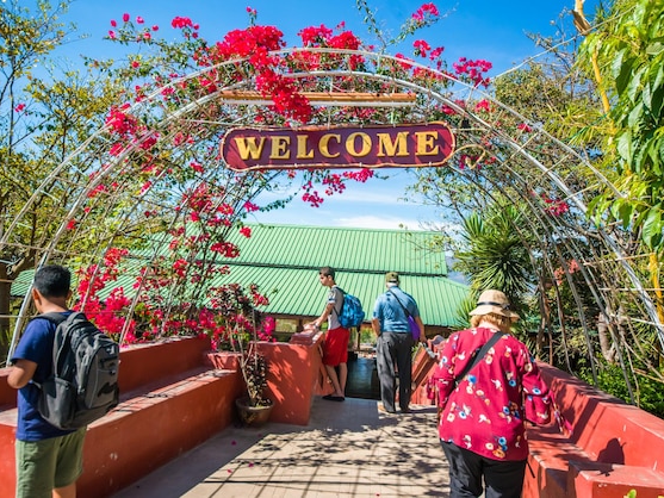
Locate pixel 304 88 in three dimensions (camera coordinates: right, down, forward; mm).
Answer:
(-275, -1605, 4777)

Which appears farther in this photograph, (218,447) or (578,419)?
(218,447)

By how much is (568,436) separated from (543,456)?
2.27 feet

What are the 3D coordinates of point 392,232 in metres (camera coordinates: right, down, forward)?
(1.91, -0.51, 15.03)

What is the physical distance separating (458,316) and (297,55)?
24.9 ft

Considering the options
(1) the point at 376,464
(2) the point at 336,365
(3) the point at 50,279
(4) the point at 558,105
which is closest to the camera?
(3) the point at 50,279

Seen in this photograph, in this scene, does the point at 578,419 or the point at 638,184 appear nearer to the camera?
the point at 638,184

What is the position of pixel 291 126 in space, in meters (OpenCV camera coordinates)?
(-0.39, -1.17, 4.57)

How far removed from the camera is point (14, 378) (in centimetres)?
214

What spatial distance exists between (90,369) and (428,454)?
11.3 feet

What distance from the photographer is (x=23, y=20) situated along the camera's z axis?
8.44 metres

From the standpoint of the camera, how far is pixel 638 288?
3519 millimetres

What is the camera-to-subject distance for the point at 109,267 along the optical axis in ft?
17.3

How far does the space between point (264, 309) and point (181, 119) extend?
22.6 feet

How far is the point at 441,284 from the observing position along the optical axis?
490 inches

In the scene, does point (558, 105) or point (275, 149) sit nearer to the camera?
point (275, 149)

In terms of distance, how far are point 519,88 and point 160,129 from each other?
336 inches

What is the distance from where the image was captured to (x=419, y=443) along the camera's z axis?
4.90 m

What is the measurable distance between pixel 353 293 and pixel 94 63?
7.82 meters

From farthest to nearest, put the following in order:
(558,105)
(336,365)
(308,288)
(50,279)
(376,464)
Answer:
(308,288) → (558,105) → (336,365) → (376,464) → (50,279)

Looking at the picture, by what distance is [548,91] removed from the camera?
31.9ft

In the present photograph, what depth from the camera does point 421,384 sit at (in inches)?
329

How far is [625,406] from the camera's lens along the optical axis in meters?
3.07
